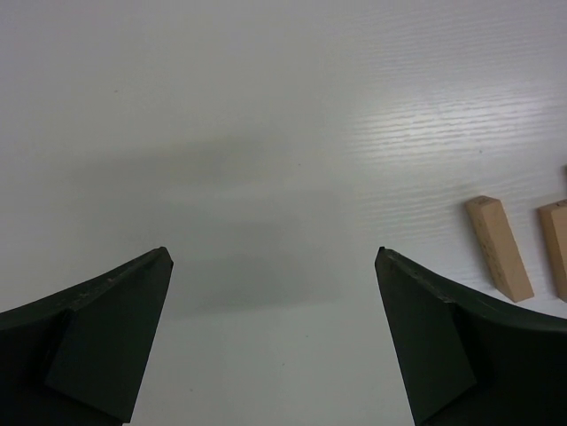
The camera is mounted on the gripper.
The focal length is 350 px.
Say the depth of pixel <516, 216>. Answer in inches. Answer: 10
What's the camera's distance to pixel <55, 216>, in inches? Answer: 11
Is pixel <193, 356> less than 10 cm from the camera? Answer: No.
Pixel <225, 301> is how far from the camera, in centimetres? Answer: 29
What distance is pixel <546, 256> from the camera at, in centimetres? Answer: 26
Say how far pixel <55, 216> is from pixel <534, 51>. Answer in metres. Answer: 0.38
